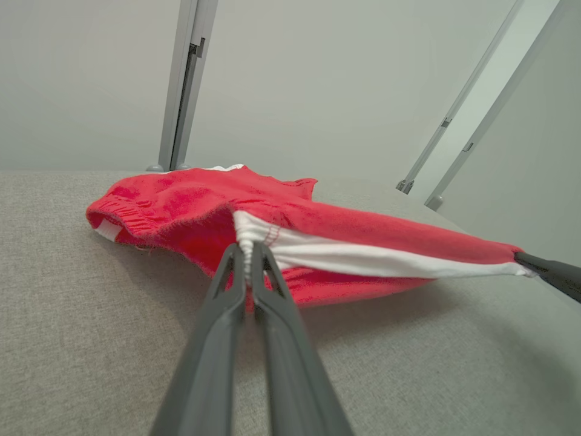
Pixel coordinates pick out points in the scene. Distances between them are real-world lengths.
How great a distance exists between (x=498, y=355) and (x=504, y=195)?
738 mm

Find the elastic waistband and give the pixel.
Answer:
(120,221)

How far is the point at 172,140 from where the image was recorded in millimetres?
607

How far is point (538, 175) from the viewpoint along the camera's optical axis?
815 mm

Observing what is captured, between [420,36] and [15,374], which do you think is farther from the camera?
[420,36]

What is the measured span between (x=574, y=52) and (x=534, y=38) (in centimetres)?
9.9

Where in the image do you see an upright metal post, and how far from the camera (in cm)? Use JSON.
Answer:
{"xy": [181, 85], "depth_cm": 55.3}

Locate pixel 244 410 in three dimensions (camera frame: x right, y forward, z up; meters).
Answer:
(-0.024, 0.156, -0.102)

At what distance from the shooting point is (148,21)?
0.450 meters

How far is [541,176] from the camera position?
2.653 ft

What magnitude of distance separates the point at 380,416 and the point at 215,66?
23.76 inches

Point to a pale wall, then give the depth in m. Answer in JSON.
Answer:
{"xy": [18, 79], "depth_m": 0.382}

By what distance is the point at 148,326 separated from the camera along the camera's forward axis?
0.554ft

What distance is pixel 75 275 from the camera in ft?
0.575

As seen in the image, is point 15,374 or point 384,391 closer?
point 15,374

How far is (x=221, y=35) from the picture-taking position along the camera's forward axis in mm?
543

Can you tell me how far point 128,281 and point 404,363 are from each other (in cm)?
20.8

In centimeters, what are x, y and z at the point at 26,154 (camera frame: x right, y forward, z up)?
(-44.3, 44.3, 10.8)

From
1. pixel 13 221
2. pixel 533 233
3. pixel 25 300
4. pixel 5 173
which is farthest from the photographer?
pixel 533 233

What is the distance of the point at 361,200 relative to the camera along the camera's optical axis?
1.664 feet
